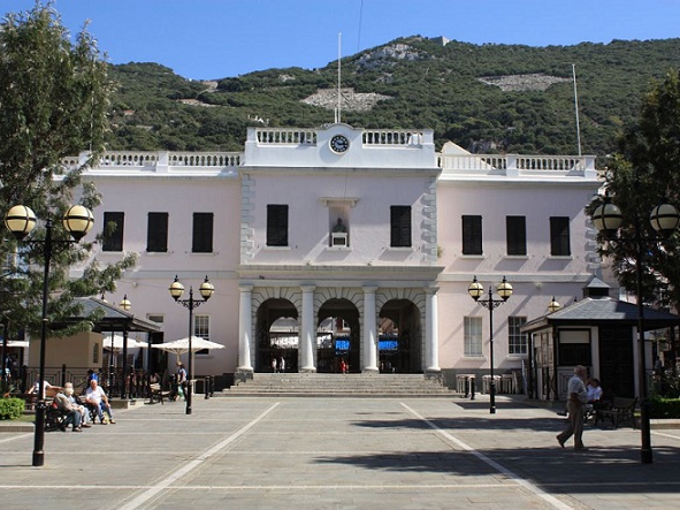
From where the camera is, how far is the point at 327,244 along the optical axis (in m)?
40.8

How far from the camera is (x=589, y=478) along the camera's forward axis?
39.2 feet

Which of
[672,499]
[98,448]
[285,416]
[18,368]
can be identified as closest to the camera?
[672,499]

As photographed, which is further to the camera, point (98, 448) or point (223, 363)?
point (223, 363)

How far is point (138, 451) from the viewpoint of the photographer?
614 inches

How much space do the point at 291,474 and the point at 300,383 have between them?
84.7ft

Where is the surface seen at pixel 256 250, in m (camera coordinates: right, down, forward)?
(-3.93, -0.22, 40.48)

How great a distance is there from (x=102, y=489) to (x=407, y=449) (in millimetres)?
6437

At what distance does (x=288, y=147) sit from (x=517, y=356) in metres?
14.9

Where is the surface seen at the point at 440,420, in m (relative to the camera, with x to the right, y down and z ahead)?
(2.70, 4.46, 23.22)

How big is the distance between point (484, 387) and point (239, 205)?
1459 cm

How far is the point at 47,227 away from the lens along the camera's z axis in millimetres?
15518

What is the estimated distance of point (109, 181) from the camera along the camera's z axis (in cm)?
4175

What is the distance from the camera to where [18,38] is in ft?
79.6

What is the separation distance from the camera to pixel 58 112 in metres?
24.6

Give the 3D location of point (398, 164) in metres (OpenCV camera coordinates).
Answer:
(2.82, -4.37, 41.47)

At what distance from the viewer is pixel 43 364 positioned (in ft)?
48.3

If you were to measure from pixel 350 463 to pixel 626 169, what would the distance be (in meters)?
14.4

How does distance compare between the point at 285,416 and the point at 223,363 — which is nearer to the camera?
the point at 285,416

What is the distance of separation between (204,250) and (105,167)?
640 centimetres

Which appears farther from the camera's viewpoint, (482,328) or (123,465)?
(482,328)

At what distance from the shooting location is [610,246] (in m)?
25.4

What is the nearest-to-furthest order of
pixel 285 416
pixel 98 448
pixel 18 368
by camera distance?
pixel 98 448 → pixel 285 416 → pixel 18 368
